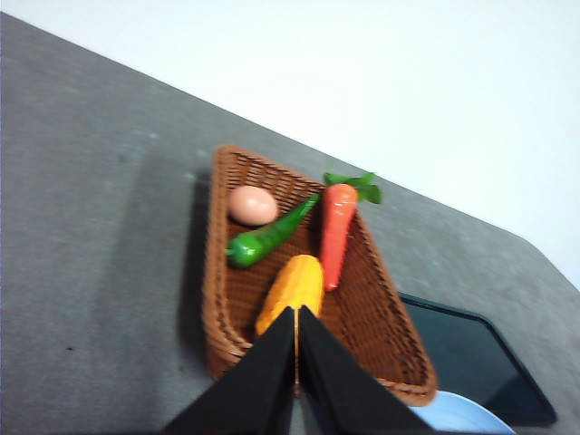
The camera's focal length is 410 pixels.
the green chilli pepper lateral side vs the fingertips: left
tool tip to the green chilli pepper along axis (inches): 11
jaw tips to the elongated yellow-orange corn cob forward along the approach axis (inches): 7
